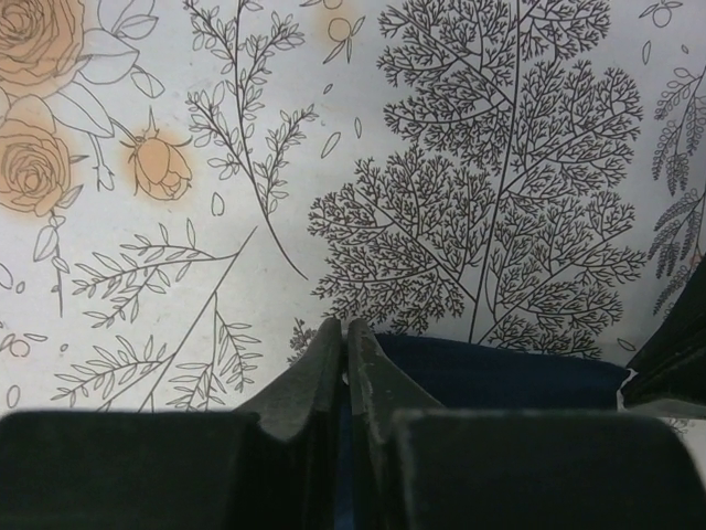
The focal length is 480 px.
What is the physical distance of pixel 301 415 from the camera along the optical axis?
76 mm

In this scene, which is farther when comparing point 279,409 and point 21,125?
point 21,125

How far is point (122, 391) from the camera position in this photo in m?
0.153

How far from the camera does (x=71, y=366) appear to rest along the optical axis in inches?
5.93

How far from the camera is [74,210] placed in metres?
0.144

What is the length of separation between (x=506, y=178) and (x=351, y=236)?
5.2cm

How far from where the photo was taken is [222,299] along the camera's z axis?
15.0 centimetres

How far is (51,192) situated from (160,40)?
5.6 centimetres

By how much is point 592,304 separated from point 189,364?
0.435 feet

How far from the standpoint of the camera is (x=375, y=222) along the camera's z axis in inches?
5.86

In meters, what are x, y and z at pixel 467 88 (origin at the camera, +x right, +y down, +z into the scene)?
(0.034, -0.053, 0.144)

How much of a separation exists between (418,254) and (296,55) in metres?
0.070

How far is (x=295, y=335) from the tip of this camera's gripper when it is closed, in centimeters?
1.7

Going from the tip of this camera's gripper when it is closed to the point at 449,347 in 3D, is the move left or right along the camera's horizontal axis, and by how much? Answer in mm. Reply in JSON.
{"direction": "right", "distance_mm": 34}

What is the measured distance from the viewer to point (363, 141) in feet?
0.476

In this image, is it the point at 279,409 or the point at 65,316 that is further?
the point at 65,316

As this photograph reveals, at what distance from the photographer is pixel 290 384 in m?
0.091

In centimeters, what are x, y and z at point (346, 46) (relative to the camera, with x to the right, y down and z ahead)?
(-0.2, -6.4, 14.1)

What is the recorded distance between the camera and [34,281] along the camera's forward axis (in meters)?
0.146

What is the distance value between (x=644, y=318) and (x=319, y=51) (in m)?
0.135

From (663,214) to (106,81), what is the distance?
0.580ft

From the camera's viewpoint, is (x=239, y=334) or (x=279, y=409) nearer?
(x=279, y=409)

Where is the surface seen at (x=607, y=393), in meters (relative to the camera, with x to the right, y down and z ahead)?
(0.084, 0.043, 0.157)

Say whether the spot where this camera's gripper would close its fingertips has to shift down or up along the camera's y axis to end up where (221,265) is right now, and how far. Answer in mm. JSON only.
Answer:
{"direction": "up", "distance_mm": 20}

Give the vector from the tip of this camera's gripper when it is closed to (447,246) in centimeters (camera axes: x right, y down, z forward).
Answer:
(3.2, -2.6, 0.2)
